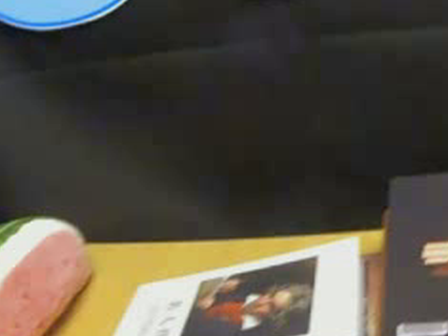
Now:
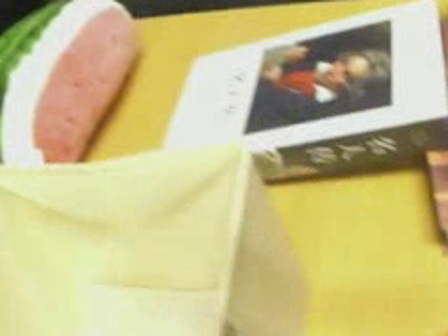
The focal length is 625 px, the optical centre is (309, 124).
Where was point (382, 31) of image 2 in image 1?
[308, 266]
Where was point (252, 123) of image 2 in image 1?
out of view
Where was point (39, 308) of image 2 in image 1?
out of view
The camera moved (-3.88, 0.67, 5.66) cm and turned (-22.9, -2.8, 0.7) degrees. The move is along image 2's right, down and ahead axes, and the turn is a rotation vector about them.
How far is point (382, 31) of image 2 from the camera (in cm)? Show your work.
In image 1: (308, 266)
Lens distortion: too large to triangulate
Depth ≈ 58.6 cm
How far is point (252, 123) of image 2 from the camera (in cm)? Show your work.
In image 1: out of view, so can't triangulate
Depth ≈ 54.5 cm
